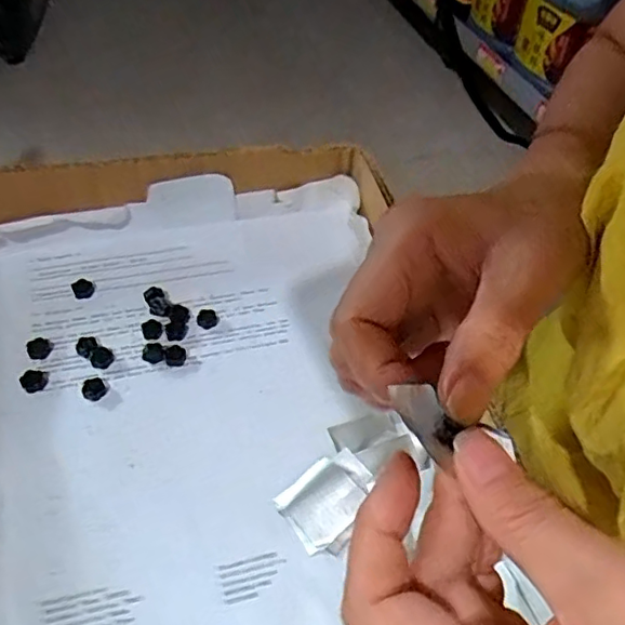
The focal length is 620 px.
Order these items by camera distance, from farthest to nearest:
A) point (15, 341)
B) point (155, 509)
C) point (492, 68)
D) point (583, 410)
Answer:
point (492, 68), point (15, 341), point (155, 509), point (583, 410)

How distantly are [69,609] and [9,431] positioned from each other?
0.305 ft

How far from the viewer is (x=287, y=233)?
41.5 cm

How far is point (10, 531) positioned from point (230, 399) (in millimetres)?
119

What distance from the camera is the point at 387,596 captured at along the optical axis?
0.152 meters

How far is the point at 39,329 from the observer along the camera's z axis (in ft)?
1.139

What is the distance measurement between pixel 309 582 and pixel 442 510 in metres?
0.128

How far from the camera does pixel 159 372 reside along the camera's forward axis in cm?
33.6

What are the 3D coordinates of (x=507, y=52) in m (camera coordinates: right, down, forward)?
(0.338, -0.451, 1.082)

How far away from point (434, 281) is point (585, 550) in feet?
0.304

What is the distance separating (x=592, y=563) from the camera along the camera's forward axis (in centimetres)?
14.7

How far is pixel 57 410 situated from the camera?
0.316 m

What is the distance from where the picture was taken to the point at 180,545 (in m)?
0.285

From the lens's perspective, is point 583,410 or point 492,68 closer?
point 583,410

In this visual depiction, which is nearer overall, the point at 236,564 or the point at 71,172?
the point at 236,564

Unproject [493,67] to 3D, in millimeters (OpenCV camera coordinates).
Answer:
(328, -444, 1132)

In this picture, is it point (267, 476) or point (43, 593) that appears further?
point (267, 476)

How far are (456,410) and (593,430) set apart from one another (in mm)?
70

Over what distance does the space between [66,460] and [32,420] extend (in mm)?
29

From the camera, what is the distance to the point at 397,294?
0.208 meters

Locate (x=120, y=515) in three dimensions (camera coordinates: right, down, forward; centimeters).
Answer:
(-8.9, 9.4, 29.0)

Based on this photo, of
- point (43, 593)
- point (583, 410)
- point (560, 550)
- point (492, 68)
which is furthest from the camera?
point (492, 68)

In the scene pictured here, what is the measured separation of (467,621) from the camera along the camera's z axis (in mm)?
159
